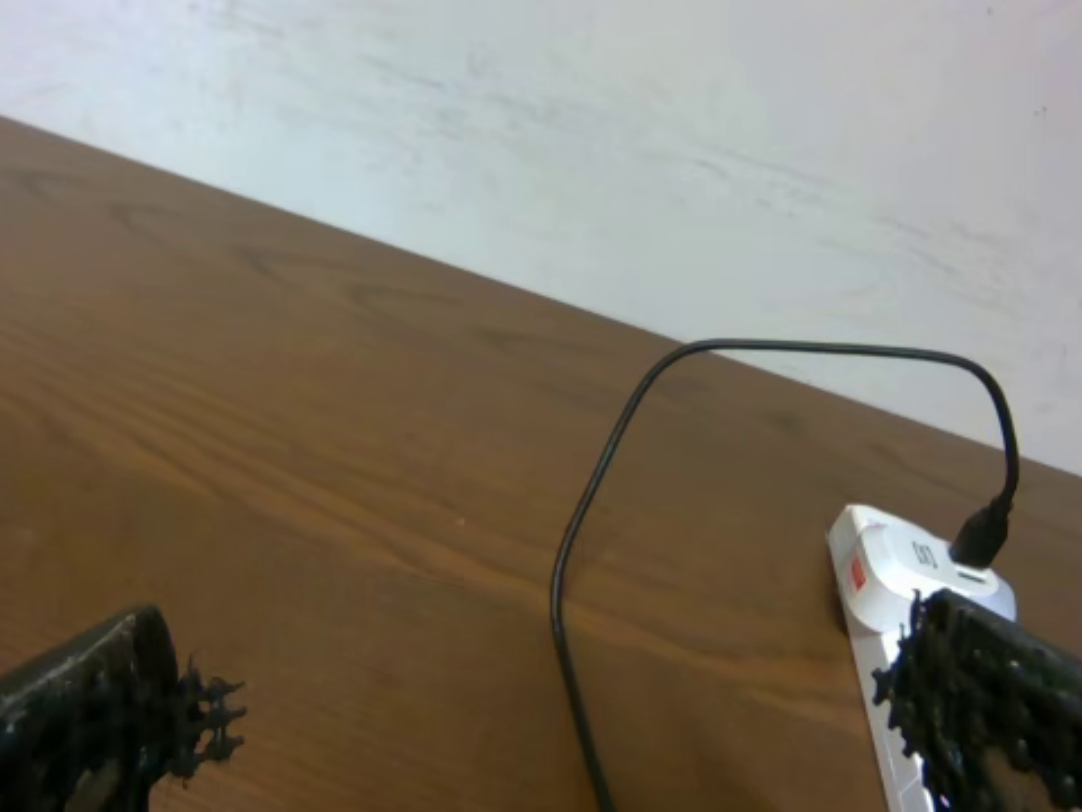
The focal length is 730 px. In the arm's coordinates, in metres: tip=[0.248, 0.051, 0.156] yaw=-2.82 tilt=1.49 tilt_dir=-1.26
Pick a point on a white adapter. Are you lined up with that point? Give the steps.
White adapter: at (893, 567)
Spot straight below the gripper: below the image
Error right in the image ~ 0.190 m
Error up in the image ~ 0.185 m
Image right, in the arm's axes = (cos(yaw), sin(yaw)) = (cos(-2.82), sin(-2.82)) = (-0.949, -0.316)
Image up, in the arm's axes = (-sin(yaw), cos(yaw)) = (0.316, -0.949)
Move = error right * image right + error up * image up = 0.190 * (-0.949, -0.316) + 0.185 * (0.316, -0.949) = (-0.122, -0.236) m
New position = tip + move = (0.248, 0.051) + (-0.122, -0.236) = (0.126, -0.185) m
Length of the move = sqrt((-0.122)**2 + (-0.236)**2) = 0.266 m
Lined up (within 0.02 m)? 0.266 >= 0.02, so no
